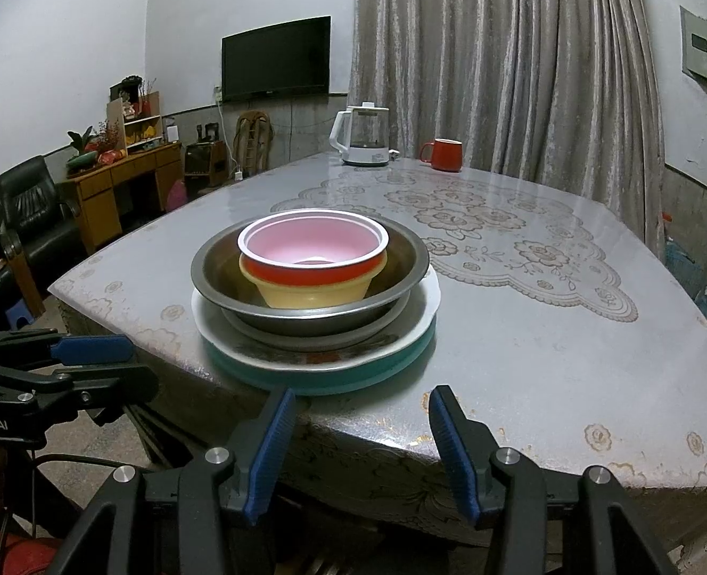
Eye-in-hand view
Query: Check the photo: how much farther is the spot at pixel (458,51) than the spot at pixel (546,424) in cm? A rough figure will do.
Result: ~135 cm
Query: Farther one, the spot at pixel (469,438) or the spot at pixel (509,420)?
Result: The spot at pixel (509,420)
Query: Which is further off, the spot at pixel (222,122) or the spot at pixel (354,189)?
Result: The spot at pixel (222,122)
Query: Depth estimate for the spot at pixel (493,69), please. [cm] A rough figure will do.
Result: ~152 cm
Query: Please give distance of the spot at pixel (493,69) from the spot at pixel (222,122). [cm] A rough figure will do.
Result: ~215 cm
